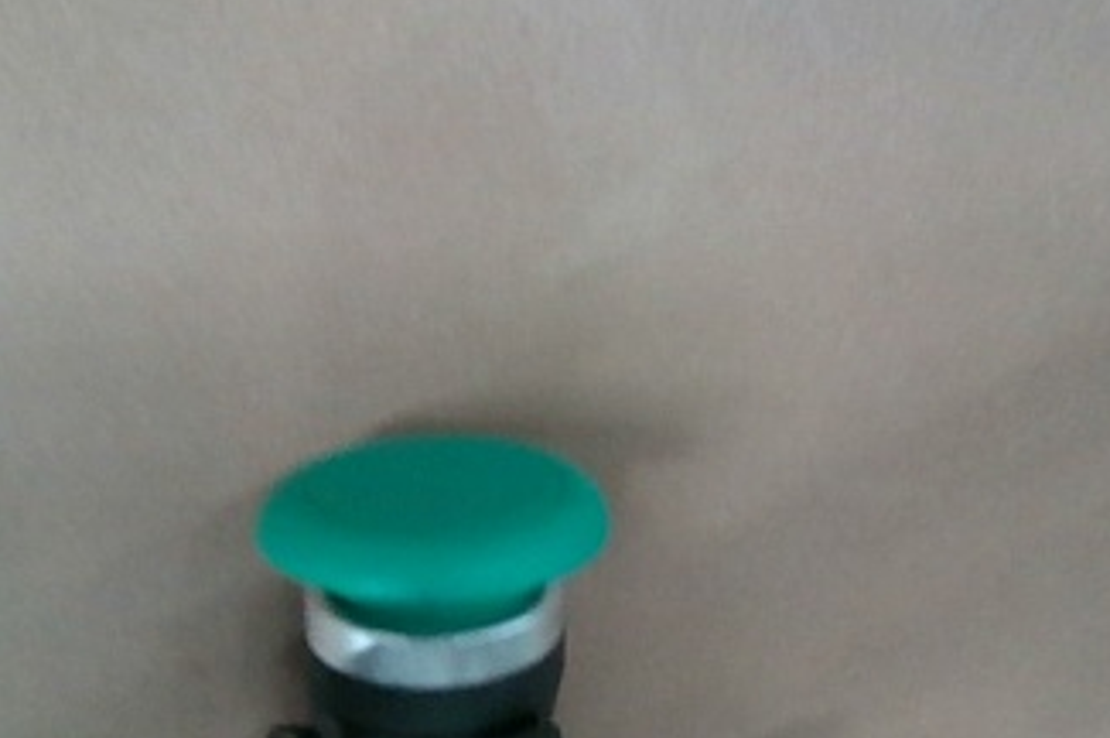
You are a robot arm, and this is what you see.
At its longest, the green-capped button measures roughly 1.5 inches.
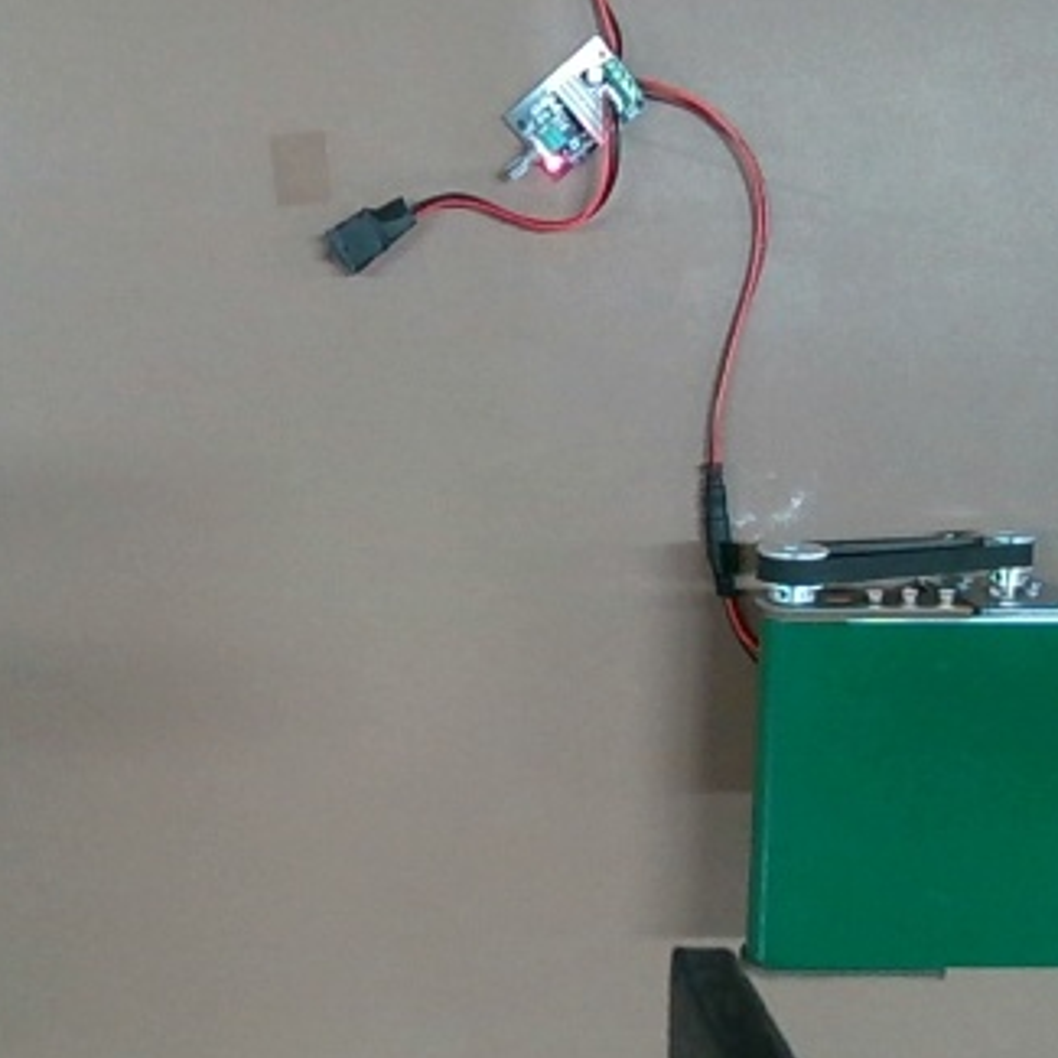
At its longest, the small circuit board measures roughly 2.5 inches.
